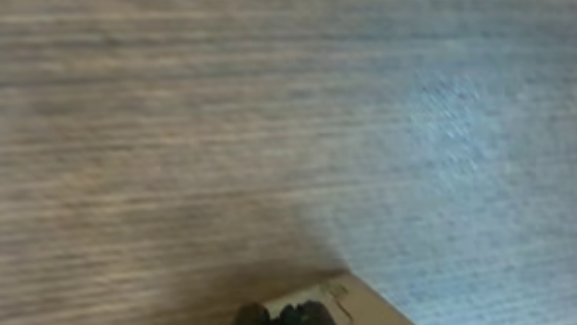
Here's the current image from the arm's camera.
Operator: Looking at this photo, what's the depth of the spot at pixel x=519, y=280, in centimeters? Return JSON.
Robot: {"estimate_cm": 16}
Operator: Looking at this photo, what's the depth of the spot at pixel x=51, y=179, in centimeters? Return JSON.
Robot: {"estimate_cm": 12}
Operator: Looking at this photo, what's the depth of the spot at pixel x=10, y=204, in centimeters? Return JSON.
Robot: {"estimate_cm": 12}
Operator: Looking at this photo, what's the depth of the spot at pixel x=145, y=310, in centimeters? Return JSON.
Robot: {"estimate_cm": 13}
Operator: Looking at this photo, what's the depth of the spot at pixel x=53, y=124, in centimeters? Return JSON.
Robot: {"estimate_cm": 12}
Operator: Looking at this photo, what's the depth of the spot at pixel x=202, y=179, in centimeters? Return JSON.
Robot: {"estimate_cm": 13}
